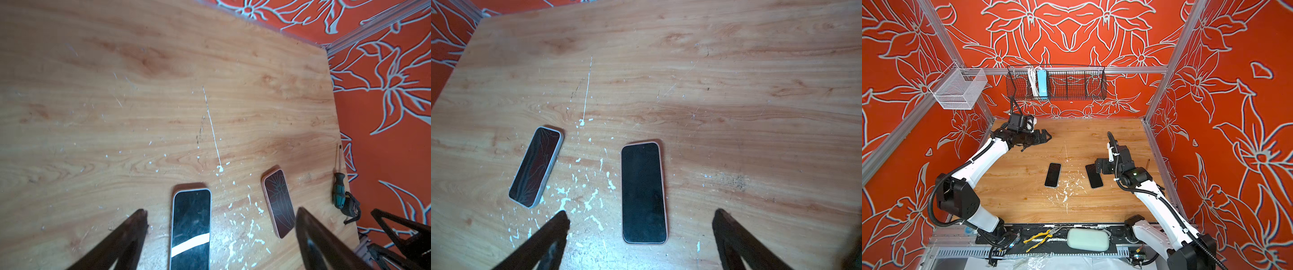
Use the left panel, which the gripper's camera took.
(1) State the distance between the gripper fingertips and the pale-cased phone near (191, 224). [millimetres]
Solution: 216 mm
